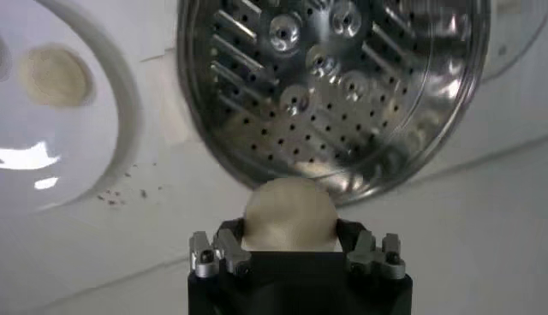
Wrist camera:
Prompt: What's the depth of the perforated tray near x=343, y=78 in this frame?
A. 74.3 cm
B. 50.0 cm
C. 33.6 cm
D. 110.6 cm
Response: C.

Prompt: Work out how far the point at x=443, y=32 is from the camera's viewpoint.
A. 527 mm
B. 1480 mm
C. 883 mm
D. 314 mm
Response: D.

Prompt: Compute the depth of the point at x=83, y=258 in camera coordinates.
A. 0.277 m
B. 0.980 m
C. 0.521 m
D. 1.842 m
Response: C.

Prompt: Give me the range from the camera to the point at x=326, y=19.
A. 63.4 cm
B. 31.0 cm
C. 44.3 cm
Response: B.

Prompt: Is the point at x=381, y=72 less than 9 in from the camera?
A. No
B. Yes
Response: A.

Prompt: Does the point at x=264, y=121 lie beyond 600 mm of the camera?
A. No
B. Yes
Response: A.

